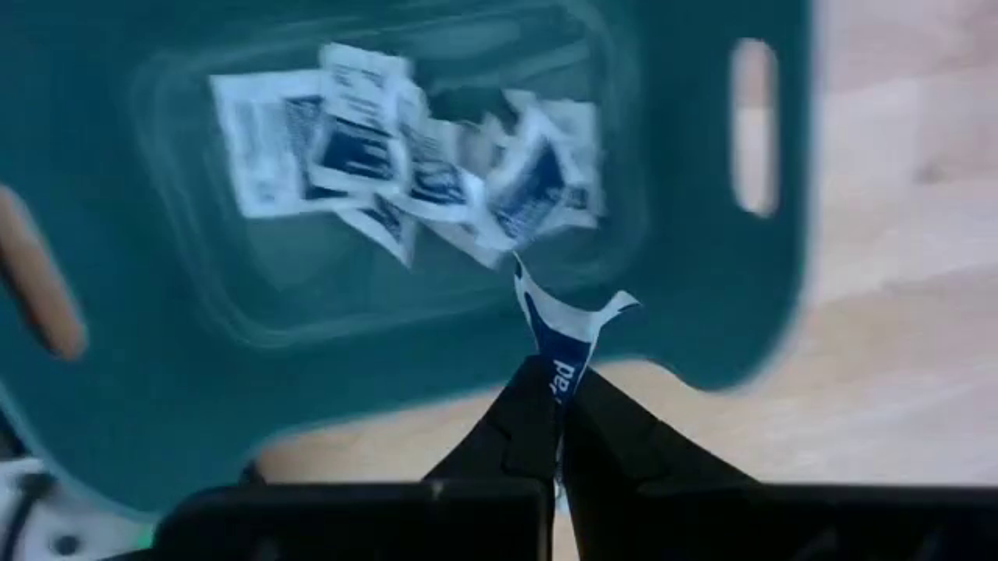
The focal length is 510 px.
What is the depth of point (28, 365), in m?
0.12
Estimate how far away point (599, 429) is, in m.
0.07
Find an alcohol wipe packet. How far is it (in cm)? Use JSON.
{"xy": [268, 102], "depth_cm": 17.3}
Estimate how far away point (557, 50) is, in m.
0.18
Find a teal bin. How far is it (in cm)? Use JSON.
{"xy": [268, 332], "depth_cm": 19.9}
